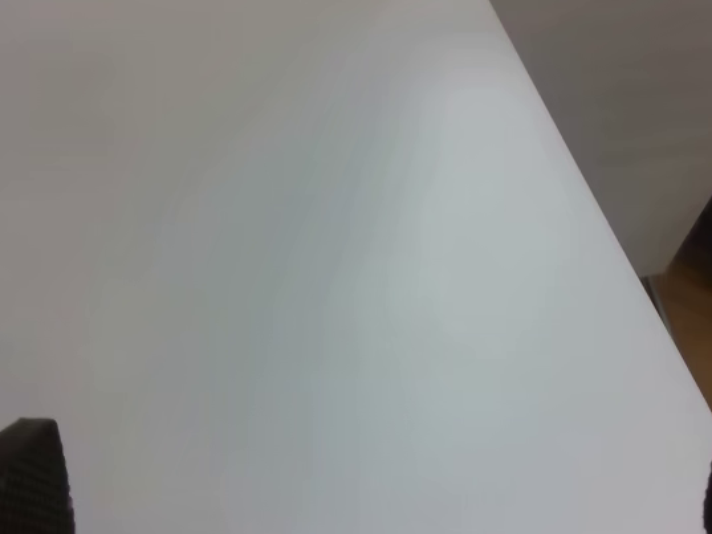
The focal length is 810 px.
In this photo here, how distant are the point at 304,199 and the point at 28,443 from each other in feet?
1.23

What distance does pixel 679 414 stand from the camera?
40.0cm

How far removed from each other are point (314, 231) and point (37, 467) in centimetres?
35.5

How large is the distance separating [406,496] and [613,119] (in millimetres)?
736

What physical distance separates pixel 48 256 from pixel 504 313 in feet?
0.80

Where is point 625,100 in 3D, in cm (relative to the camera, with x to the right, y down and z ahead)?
(31.5, -19.6, 95.2)

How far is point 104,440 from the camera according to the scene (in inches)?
14.45

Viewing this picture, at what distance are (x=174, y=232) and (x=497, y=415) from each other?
20.3cm

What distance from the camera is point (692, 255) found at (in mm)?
1479

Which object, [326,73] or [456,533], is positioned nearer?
[456,533]

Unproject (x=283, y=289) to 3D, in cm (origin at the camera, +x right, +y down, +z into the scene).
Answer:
(-3.9, 1.2, 43.3)

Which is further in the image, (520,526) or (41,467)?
(520,526)

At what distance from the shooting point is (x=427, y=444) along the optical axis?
0.38 metres

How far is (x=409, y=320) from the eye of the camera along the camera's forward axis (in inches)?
16.76

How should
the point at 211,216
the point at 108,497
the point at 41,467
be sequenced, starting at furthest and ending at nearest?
the point at 211,216
the point at 108,497
the point at 41,467

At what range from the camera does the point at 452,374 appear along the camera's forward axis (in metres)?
0.41

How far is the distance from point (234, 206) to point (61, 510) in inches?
14.14

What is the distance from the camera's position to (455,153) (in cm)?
51.7

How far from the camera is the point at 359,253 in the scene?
1.489 feet

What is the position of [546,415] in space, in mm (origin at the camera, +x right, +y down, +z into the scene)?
(94, 73, 394)

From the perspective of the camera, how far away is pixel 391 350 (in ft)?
1.35

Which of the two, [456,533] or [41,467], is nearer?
[41,467]

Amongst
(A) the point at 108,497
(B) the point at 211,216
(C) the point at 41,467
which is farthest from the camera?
(B) the point at 211,216
